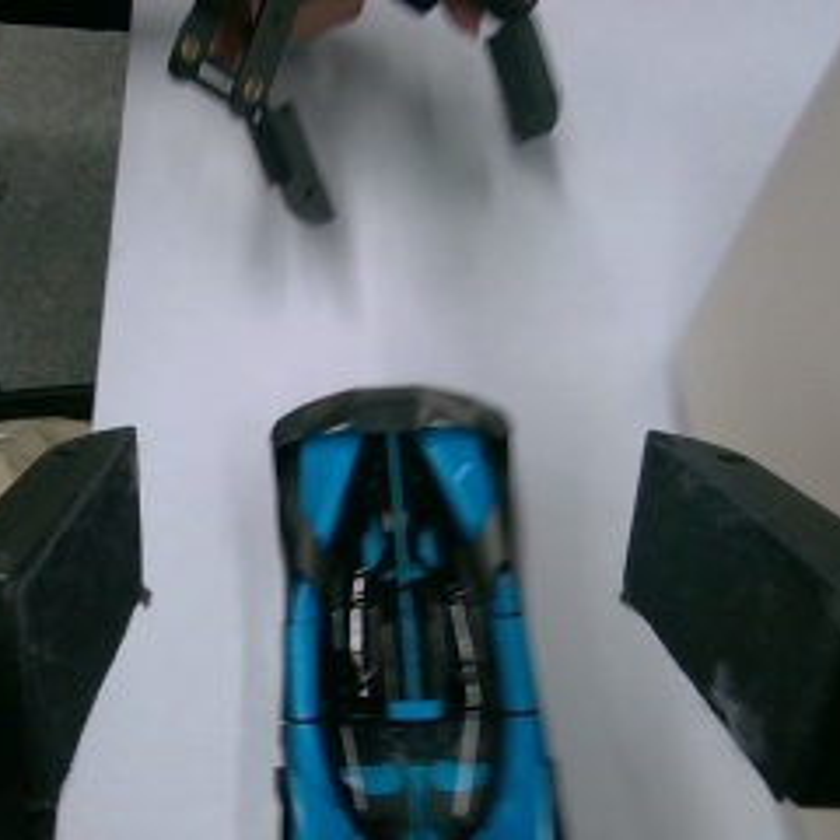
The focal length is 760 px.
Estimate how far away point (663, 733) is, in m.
0.203
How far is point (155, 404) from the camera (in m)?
0.262
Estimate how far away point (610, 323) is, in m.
0.270
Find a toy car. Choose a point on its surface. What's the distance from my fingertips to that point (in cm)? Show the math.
Where the fingertips would meet: pixel (371, 464), depth ≈ 11.2 cm
Toy car: pixel (411, 733), depth ≈ 18.2 cm
Ahead = object depth - fingertip depth = 18.2 - 11.2 = 7.0 cm
Right of the fingertips ≈ 1.5 cm
Down from the fingertips ≈ 6.9 cm
Distance = √(ahead² + right² + down²) = √(7.0² + 1.5² + 6.9²) = 9.9 cm
